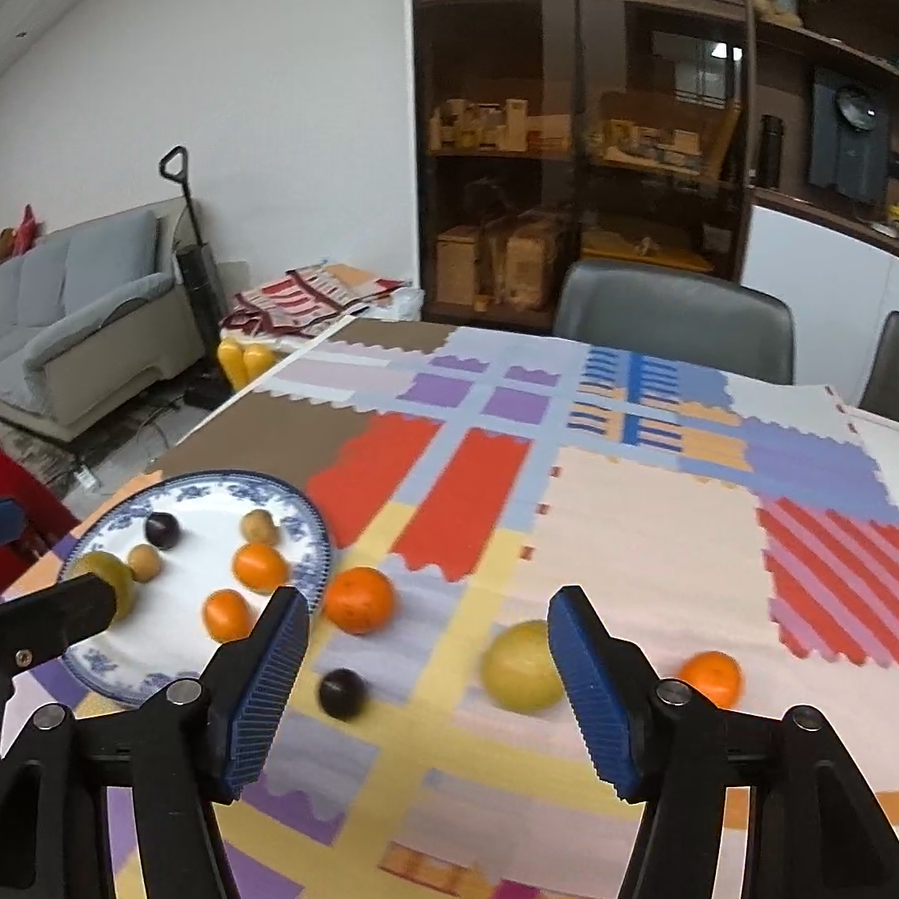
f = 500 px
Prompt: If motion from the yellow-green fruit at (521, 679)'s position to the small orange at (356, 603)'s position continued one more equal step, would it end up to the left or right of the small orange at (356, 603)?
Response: Left.

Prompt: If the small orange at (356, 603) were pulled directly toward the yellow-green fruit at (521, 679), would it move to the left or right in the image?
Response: Right.

